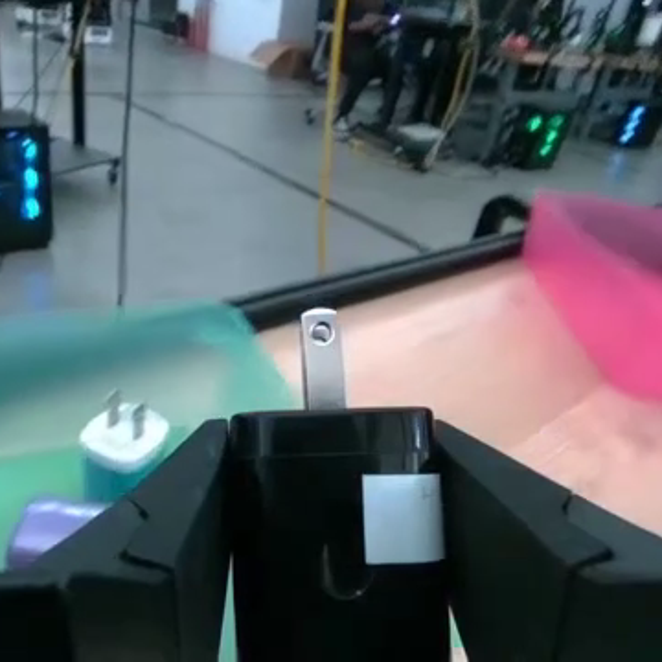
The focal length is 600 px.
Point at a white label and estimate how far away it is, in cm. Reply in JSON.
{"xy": [399, 497], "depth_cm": 8.7}
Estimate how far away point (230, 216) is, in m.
2.899
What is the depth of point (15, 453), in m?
0.275
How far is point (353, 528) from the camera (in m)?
0.087
